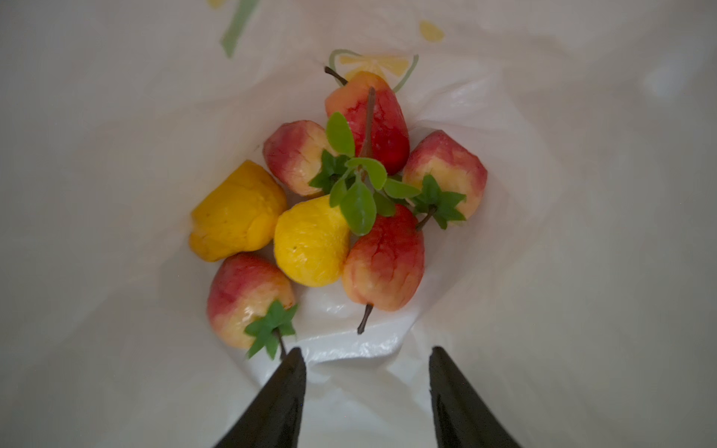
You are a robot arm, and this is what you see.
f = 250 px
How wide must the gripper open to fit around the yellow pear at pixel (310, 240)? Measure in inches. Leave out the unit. 2.0
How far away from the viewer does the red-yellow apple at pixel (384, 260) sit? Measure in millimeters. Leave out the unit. 152
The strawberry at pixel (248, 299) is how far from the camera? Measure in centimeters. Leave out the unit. 15.8
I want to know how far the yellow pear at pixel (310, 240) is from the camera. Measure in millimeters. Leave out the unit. 156
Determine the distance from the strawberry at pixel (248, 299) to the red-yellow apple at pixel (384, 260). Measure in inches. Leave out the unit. 3.5
